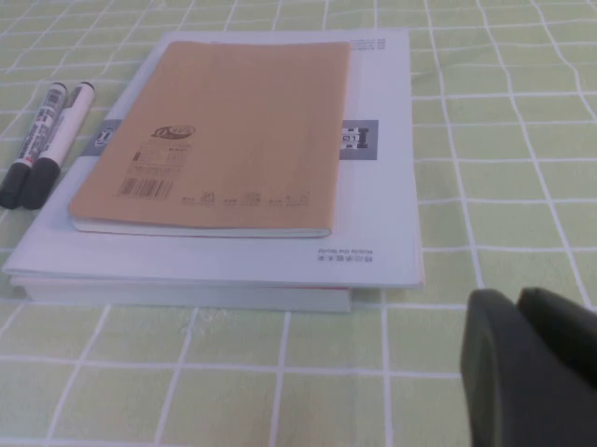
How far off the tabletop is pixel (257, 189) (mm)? 28 mm
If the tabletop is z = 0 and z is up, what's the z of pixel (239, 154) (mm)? 29 mm
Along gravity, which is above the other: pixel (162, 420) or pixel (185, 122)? pixel (185, 122)
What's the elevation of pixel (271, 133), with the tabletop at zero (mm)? 29 mm
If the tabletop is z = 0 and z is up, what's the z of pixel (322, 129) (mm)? 28 mm
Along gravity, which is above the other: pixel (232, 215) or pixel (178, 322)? pixel (232, 215)
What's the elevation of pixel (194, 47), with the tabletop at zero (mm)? 32 mm
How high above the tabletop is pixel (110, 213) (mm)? 31 mm
